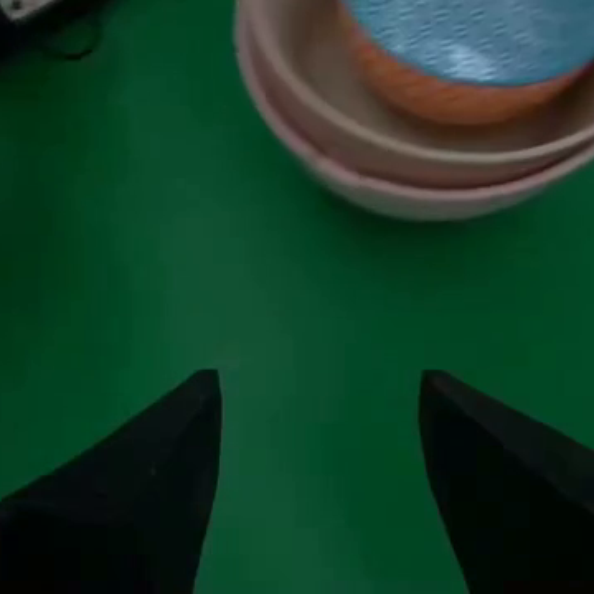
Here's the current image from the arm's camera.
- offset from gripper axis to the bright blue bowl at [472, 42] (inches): right 3, up 3
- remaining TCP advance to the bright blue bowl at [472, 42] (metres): 0.14
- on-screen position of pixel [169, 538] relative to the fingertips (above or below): below
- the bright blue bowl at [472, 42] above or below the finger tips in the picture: above
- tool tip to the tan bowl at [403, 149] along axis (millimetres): 112
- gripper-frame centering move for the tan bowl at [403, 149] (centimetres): right 4, up 4
